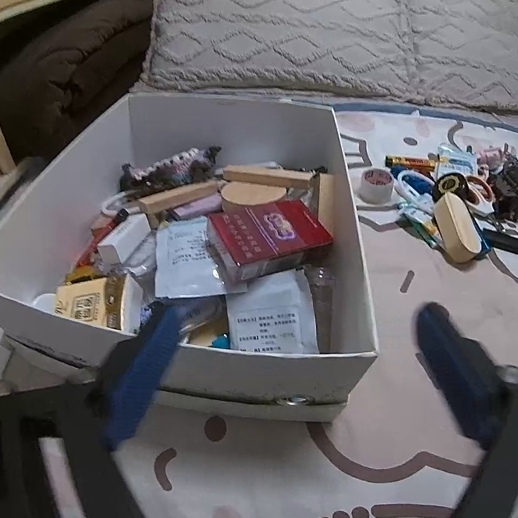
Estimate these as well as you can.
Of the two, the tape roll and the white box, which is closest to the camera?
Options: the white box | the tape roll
the white box

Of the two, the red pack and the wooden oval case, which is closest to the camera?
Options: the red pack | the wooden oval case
the red pack

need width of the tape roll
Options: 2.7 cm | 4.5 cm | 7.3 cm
4.5 cm

